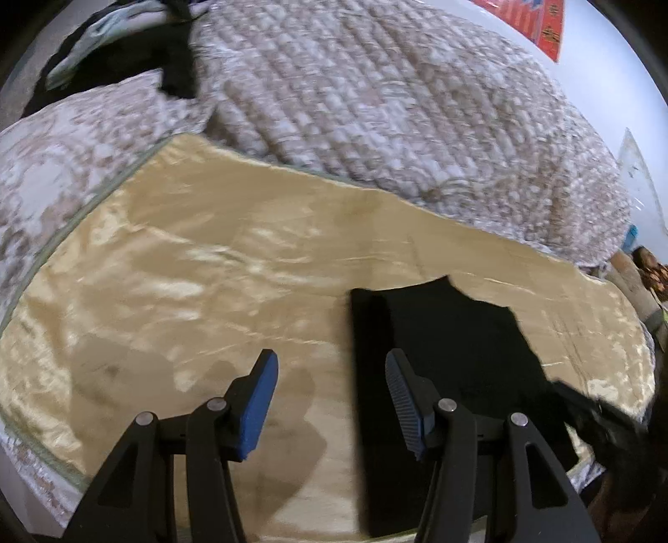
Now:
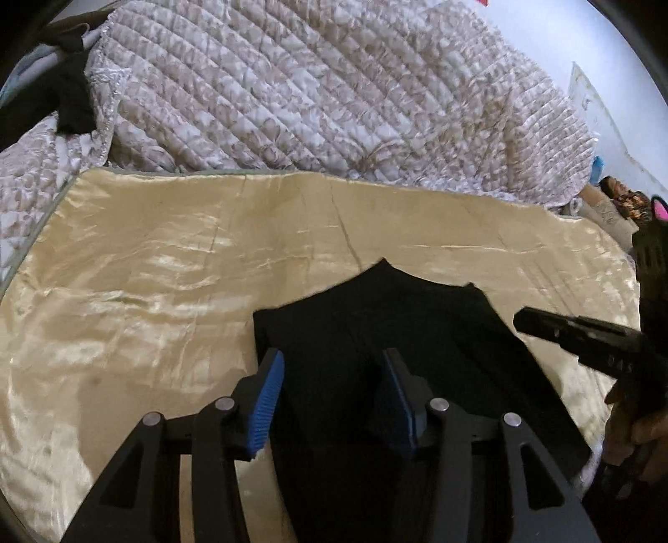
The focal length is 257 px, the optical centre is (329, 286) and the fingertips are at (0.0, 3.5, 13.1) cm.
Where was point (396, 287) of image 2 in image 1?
[453, 298]
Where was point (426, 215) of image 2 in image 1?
[476, 250]
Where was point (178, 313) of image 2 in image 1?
[276, 279]
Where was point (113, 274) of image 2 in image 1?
[216, 231]
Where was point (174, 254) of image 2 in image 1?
[273, 230]
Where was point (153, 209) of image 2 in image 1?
[248, 186]
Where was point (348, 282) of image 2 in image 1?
[418, 286]
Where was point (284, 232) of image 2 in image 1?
[367, 236]
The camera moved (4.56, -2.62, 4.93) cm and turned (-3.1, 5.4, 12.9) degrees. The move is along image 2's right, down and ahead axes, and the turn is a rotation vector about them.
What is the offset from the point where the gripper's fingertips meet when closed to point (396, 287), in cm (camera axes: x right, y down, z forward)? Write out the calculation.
Match in image 1: (453, 298)
Lens distortion: too large to triangulate
Estimated depth: about 19.0 cm
Right of the camera = (x - centre x) * depth / focal length = (396 - 329) * 19.0 / 257 = 5.0 cm
Down from the camera = (y - centre y) * depth / focal length = (287 - 286) * 19.0 / 257 = 0.1 cm
Offset = (right, down, depth) - fingertips = (5.0, 0.1, 19.0) - (0.0, 3.5, 13.1) = (5.0, -3.4, 5.9) cm
If I closed now, would that point be between the fingertips? no
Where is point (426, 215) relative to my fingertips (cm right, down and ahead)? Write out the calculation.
Match in image 1: (476, 250)
Lens distortion: too large to triangulate
Estimated depth: about 32.4 cm
Right of the camera: about 13.2 cm
Down from the camera: about -9.7 cm
Offset = (right, down, depth) - fingertips = (13.2, -9.7, 32.4) - (0.0, 3.5, 13.1) = (13.2, -13.2, 19.3) cm
If I closed now, would that point be between the fingertips? no
